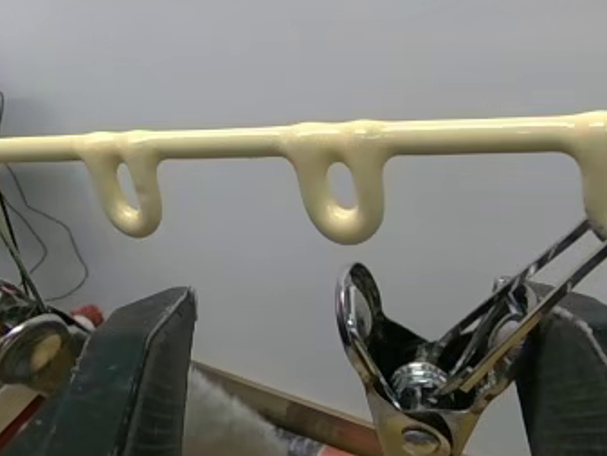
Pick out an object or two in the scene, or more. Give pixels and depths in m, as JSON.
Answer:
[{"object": "free clip", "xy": [431, 390], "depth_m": 0.097}]

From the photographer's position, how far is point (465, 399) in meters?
0.097

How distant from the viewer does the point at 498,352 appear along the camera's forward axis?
0.089 metres

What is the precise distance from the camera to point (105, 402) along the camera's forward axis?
7.0cm

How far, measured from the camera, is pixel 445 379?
0.316 ft
